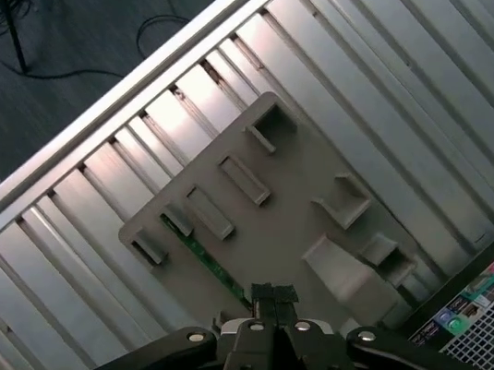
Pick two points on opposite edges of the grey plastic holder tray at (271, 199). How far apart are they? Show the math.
Real size ≈ 21.6 cm
Edges: (194, 159), (346, 319)
Size in the image = √((346 - 194)² + (319 - 159)²) = 221 px
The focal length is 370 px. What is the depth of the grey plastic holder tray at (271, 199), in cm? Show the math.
Distance from the camera = focal length · real size / size in the image = 370 · 21.6 / 221 = 36.2 cm
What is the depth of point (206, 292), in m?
0.352
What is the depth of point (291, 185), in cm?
35.6
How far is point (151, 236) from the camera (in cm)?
34.9
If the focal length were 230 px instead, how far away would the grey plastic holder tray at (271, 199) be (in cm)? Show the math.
Distance from the camera = focal length · real size / size in the image = 230 · 21.6 / 221 = 22.5 cm
